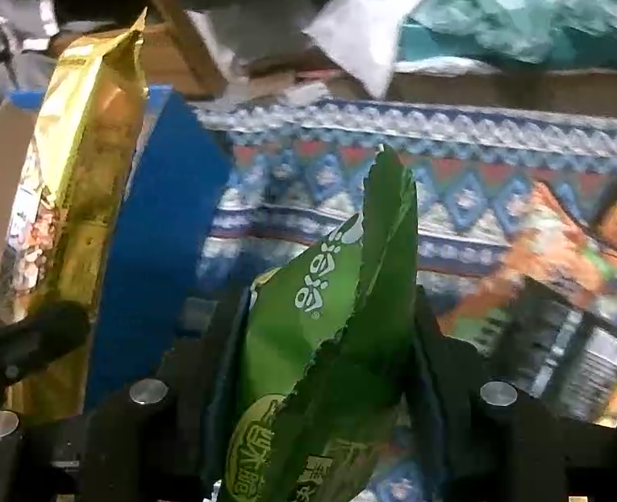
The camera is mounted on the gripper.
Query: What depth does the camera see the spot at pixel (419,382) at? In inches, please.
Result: The depth is 3.6 in.
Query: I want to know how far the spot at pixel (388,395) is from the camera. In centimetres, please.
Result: It's about 10.1 cm away.
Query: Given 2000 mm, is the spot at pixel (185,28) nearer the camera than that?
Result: yes
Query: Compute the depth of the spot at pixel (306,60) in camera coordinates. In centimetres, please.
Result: 82.3 cm, roughly.
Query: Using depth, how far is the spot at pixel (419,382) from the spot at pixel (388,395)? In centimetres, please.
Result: Looks like 1.2 cm.
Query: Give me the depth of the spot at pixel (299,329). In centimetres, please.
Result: The spot at pixel (299,329) sits about 9.5 cm away.
